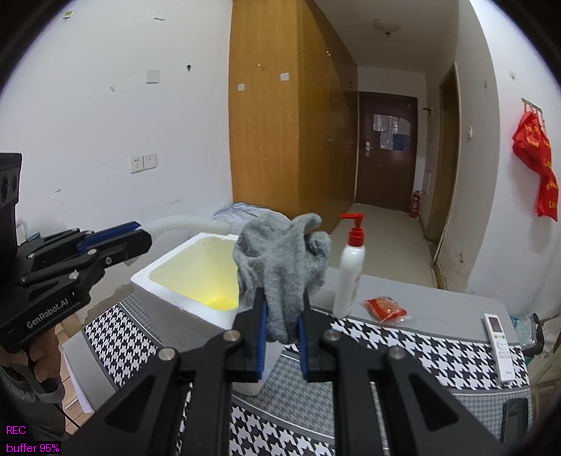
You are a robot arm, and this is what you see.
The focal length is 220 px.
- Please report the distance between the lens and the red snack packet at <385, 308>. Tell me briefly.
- Somewhere near 0.365 m.
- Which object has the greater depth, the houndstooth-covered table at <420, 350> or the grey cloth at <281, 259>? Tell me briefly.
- The houndstooth-covered table, it's more distant.
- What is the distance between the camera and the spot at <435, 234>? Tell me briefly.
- Close to 2.226 m.
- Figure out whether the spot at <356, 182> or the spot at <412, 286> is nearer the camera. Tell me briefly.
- The spot at <412, 286> is nearer.
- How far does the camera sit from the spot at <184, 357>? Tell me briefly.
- 0.068 m, roughly.
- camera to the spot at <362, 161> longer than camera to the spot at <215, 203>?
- Yes.
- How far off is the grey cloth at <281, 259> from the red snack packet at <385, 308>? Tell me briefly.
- I get 0.336 m.
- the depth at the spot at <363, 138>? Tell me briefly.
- Approximately 3.206 m.
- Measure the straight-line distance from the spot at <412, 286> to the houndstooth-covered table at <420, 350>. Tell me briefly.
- Estimated: 0.200 m.
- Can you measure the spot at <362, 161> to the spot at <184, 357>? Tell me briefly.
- Best guess: 3.882 m.
